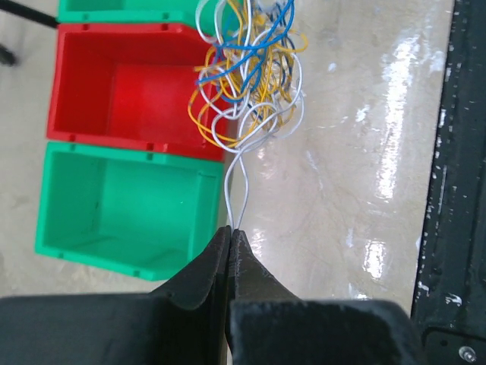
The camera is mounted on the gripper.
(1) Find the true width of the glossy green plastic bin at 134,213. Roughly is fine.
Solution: Looks like 5 inches.
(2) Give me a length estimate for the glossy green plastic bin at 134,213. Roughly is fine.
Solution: Roughly 7 inches at its longest.
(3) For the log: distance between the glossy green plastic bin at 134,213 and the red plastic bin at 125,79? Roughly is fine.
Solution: ~7 inches
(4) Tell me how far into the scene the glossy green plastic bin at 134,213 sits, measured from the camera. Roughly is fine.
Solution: 14 inches, roughly.
